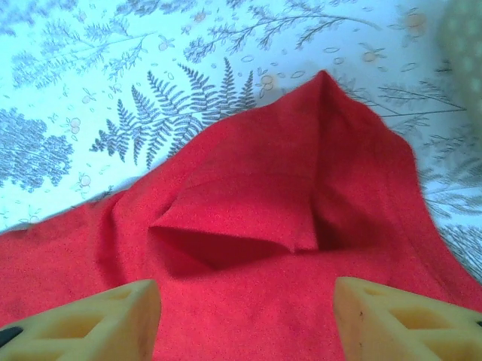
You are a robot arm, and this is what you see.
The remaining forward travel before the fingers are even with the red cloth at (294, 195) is 0.07 meters.
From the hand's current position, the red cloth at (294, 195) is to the right.
